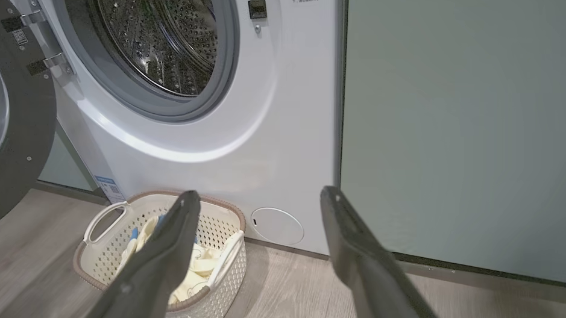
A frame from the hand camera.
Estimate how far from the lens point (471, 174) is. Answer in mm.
399 mm
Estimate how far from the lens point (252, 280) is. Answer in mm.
590 mm
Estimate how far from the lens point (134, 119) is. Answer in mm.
544 mm
